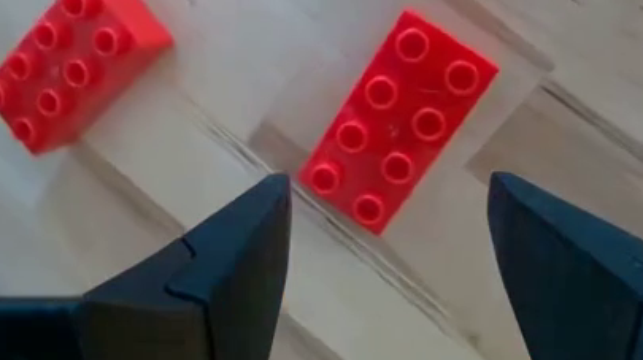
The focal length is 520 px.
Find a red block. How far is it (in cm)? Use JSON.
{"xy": [94, 40], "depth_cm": 16.5}
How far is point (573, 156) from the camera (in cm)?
16.0
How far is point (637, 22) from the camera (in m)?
0.149
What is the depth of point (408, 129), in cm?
15.0
